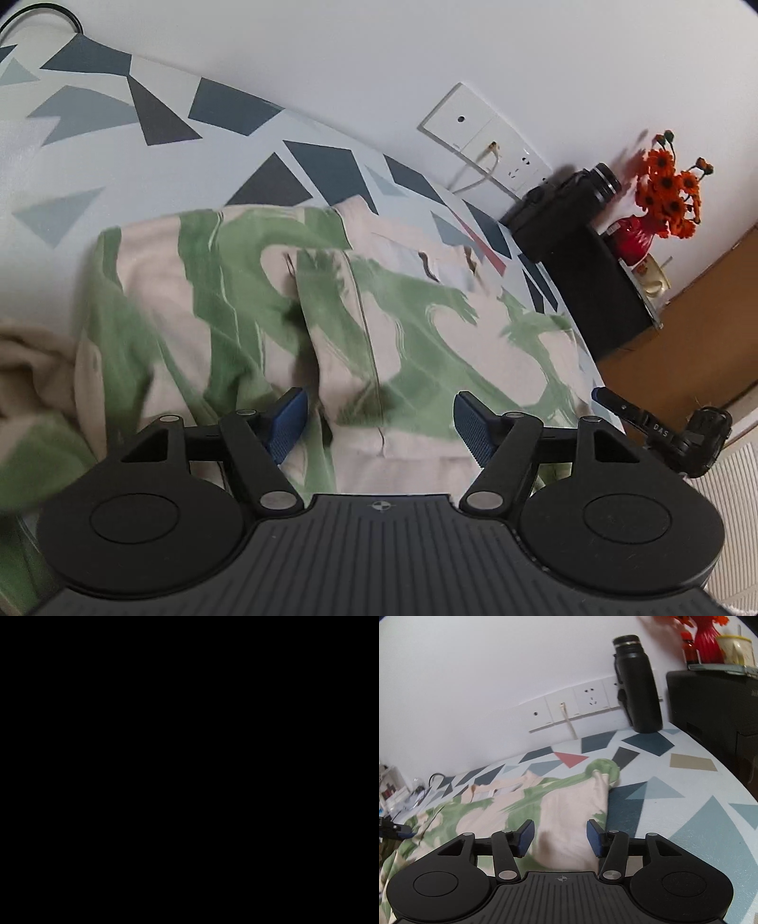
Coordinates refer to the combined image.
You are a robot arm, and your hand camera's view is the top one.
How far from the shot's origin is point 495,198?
0.63m

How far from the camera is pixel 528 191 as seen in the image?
0.63m

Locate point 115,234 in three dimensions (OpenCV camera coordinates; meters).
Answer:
(-0.123, -0.036, 0.126)

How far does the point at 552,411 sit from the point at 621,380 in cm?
181.2

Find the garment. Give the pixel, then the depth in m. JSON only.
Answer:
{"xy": [332, 322], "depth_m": 0.194}

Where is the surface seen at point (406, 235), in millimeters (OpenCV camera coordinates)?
(27, -80, 358)

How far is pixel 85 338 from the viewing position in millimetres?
97

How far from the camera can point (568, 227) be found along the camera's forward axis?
60.7 cm

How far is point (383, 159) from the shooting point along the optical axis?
0.46 metres

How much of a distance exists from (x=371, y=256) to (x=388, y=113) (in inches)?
10.60

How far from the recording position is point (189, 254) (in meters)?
0.17

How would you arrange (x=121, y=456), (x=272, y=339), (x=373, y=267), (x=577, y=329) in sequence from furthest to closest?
(x=577, y=329) → (x=373, y=267) → (x=272, y=339) → (x=121, y=456)

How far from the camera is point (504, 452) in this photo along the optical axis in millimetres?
78

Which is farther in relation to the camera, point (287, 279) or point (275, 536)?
point (287, 279)

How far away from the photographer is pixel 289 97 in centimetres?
37.2

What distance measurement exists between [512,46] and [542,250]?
1.319 feet

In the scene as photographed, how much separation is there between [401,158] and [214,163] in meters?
0.34

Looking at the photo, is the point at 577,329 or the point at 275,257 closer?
the point at 275,257
